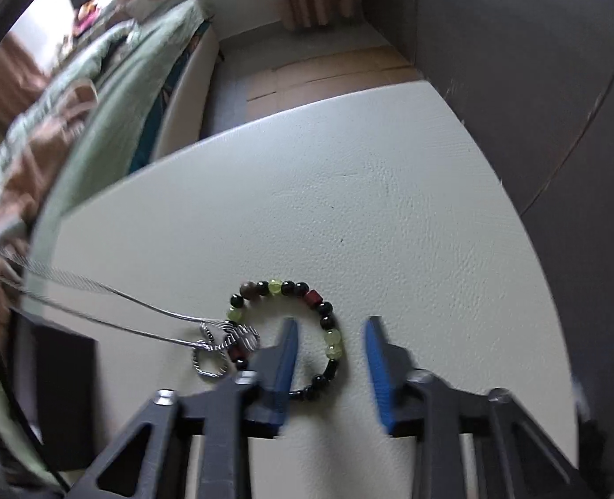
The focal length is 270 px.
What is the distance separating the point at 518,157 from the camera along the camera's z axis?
1.514 ft

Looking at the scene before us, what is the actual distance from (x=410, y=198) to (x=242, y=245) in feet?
0.329

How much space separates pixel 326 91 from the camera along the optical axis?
2.878 feet

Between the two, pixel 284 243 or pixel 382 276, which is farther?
pixel 284 243

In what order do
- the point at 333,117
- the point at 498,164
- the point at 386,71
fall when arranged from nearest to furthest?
the point at 333,117
the point at 498,164
the point at 386,71

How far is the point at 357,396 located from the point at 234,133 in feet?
0.669

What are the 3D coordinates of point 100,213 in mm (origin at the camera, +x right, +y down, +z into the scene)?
(-210, -37, 216)

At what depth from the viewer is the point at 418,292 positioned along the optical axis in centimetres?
12.3

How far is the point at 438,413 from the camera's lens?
0.056 meters

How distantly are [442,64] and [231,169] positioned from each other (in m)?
0.850

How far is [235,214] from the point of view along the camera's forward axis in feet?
0.554

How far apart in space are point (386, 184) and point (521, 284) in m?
0.094

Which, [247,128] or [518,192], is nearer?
[247,128]

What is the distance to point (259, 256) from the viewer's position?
153mm

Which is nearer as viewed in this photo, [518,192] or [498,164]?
[518,192]

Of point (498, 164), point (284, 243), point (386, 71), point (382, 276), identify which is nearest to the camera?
point (382, 276)

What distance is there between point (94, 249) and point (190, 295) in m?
0.139

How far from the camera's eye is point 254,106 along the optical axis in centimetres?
93.3

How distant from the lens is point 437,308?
11.7cm

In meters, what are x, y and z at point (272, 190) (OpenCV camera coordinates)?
(-0.022, -0.037, 0.169)

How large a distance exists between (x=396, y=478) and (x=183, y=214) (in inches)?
8.16

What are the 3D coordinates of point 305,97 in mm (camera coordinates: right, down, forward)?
(-16, -553, 885)

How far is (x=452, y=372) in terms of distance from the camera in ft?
0.338
